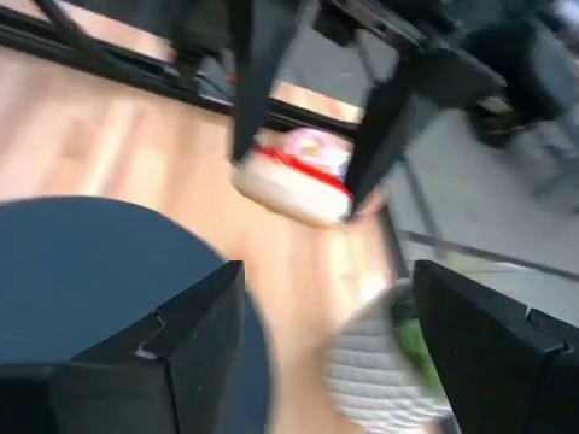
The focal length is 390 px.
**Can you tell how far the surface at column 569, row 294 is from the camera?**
Its depth is about 248.7 cm.

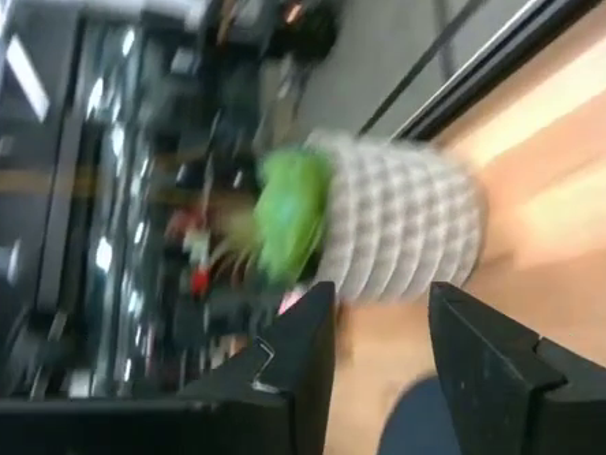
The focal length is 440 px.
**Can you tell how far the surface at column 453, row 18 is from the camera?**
Its depth is about 187.8 cm.

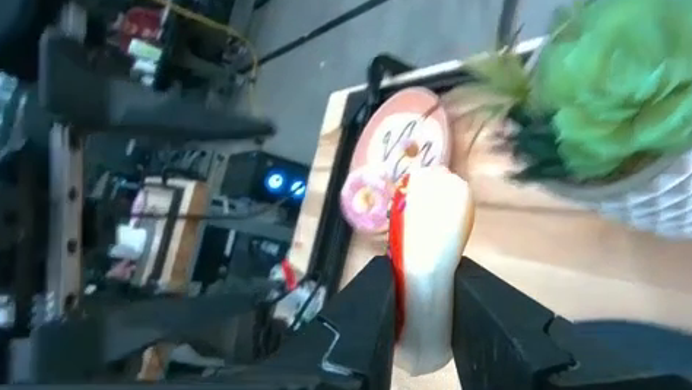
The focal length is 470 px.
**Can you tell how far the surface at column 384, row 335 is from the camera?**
Its depth is about 7.6 cm.

